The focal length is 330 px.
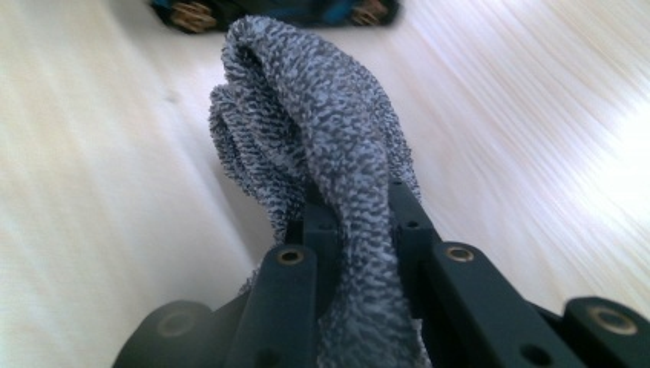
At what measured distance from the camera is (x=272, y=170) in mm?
102

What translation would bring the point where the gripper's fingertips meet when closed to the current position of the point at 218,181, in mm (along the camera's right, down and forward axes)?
(-53, -7, 27)

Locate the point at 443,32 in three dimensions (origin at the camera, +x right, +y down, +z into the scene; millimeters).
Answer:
(72, -91, 200)

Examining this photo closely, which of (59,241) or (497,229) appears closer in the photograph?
(59,241)

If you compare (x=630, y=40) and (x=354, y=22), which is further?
(x=630, y=40)

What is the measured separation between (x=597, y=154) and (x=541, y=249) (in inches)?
2.96

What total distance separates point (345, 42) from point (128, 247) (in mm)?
145

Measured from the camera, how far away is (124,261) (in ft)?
0.40

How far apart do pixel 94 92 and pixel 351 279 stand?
0.14m

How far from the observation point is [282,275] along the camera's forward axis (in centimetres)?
6.4

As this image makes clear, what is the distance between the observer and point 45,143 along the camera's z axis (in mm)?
132

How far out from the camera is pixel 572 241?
0.16 m

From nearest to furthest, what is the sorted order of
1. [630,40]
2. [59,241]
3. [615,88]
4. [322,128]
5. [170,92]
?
[322,128], [59,241], [170,92], [615,88], [630,40]

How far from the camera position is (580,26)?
22.7 cm

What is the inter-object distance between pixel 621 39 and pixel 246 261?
0.29 m

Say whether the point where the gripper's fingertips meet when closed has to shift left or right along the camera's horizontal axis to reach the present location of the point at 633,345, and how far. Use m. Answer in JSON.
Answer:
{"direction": "right", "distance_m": 0.037}

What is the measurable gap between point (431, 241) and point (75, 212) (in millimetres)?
128

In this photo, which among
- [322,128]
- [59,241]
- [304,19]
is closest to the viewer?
[322,128]

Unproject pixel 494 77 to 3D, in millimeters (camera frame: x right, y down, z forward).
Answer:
(99, -62, 193)

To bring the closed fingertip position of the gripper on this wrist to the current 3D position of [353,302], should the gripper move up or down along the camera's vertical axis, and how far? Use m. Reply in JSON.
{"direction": "down", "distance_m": 0.020}

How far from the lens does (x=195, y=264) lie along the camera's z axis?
0.12m

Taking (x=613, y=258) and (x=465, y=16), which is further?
(x=465, y=16)

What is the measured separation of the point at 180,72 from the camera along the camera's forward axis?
0.512 ft

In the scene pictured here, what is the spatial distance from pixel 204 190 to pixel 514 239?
14.0 cm

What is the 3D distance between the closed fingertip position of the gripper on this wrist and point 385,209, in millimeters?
33

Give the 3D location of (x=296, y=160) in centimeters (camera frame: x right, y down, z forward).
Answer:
(-0.8, -0.7, 9.5)

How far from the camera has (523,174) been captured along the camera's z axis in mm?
170
